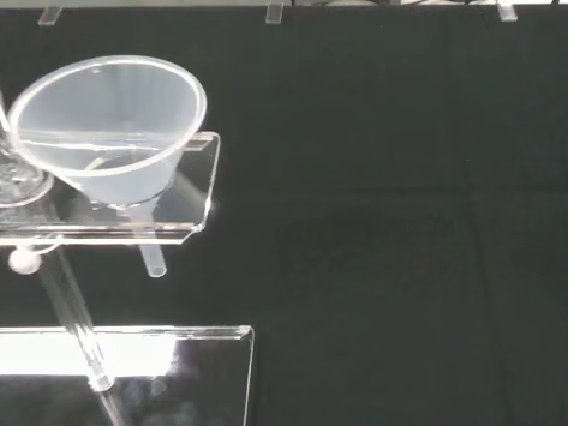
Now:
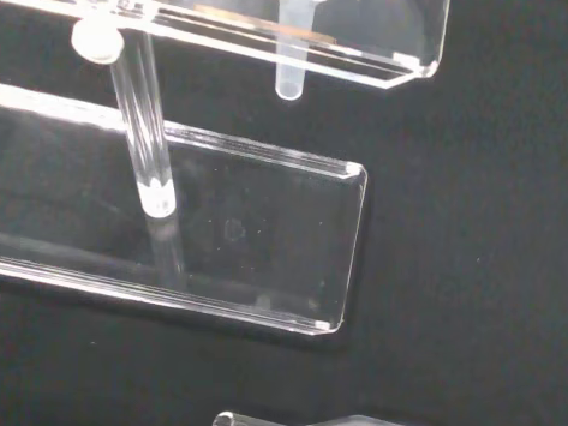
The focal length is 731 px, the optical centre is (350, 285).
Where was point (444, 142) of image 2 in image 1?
[310, 299]
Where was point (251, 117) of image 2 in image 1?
[166, 312]
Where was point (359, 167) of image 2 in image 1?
[248, 327]
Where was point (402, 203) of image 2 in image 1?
[283, 346]
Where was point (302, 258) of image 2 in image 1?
[211, 398]
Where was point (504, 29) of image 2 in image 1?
[345, 219]
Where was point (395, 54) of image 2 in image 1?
[183, 223]
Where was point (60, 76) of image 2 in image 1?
[28, 314]
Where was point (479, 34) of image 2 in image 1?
[327, 226]
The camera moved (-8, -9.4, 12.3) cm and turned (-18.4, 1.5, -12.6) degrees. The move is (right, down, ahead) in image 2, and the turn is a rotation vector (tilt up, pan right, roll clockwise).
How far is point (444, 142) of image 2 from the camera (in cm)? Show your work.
Same point in image 1: (310, 299)
Lens distortion: small
Corrected for the turn = (310, 299) rotated by (18.4, -1.5, 12.6) degrees = (313, 47)
Parallax in x = 313 - 444 = -131 px
Pixels from centre = 313 - 350 = -37 px
Depth = (focal length · move right - pixels from centre · move ahead) / parallax = (731 · (-8) - (-37) · 12.3) / (-131) = (-5848 - (-455.1)) / (-131) = -5392.9 / (-131) = 41.2 cm
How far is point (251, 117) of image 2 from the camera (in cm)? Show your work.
Same point in image 1: (166, 312)
Lens distortion: small
Corrected for the turn = (166, 312) rotated by (18.4, -1.5, 12.6) degrees = (161, 26)
Parallax in y = 26 - 117 = -91 px
Pixels from centre = 26 - 285 = -259 px
Depth = (focal length · move down - pixels from centre · move ahead) / parallax = (731 · (-9.4) - (-259) · 12.3) / (-91) = (-6871.4 - (-3185.7)) / (-91) = -3685.7 / (-91) = 40.5 cm
